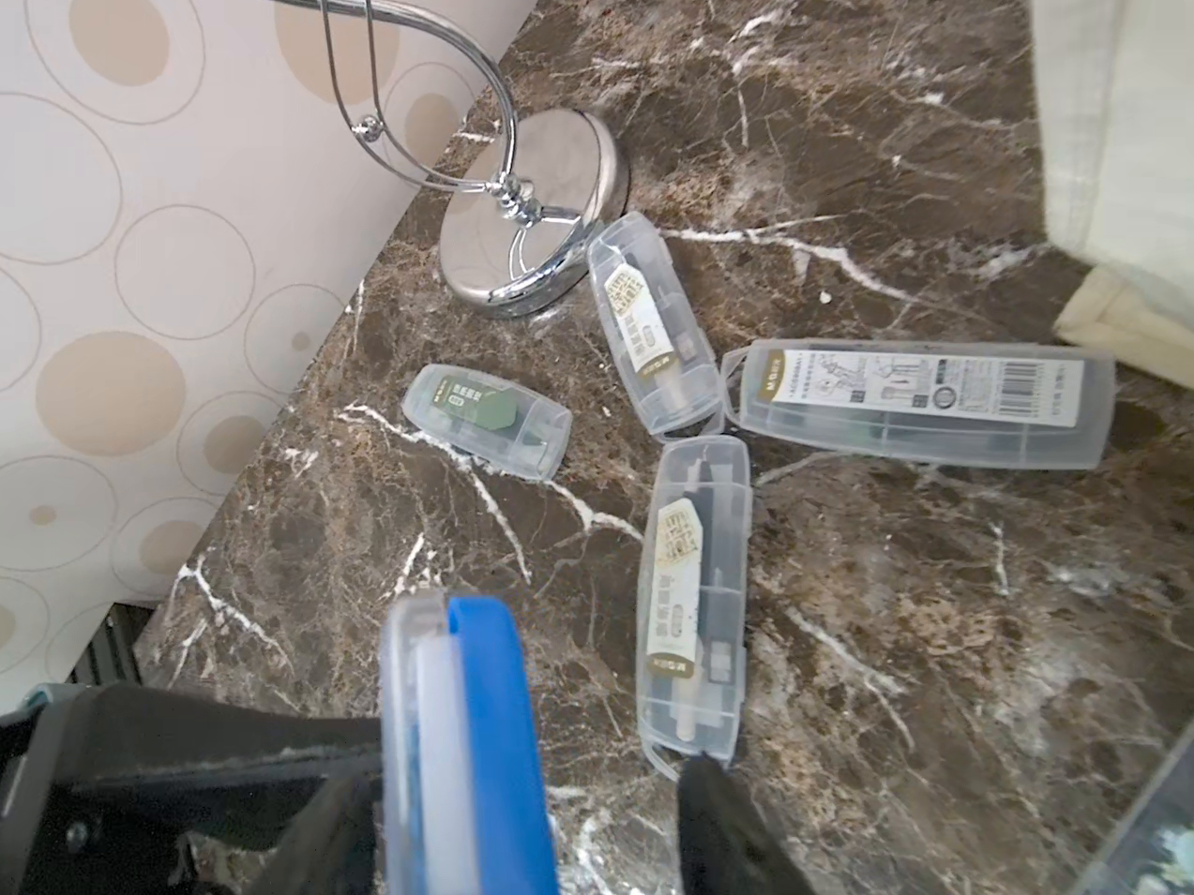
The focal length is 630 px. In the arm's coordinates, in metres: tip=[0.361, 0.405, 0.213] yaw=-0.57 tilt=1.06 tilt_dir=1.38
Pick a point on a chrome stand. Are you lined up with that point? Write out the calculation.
Chrome stand: at (547, 171)
Spot straight below the gripper: (525, 794)
Error right in the image ≈ -0.092 m, after correcting for the viewing angle (in raw pixels, the point is right of the landing spot)
Error up in the image ≈ 0.338 m
Image right, in the arm's axes = (cos(yaw), sin(yaw)) = (cos(-0.57), sin(-0.57)) = (0.842, -0.540)
Image up, in the arm's axes = (-sin(yaw), cos(yaw)) = (0.540, 0.842)
Move = error right × image right + error up × image up = -0.092 × (0.842, -0.540) + 0.338 × (0.540, 0.842) = (0.105, 0.334) m
Goal = tip + move = (0.361, 0.405) + (0.105, 0.334) = (0.466, 0.739) m
Distance to move = √(0.105² + 0.334²) = 0.350 m
Lined up (within 0.02 m)? 0.350 ≥ 0.02, so no
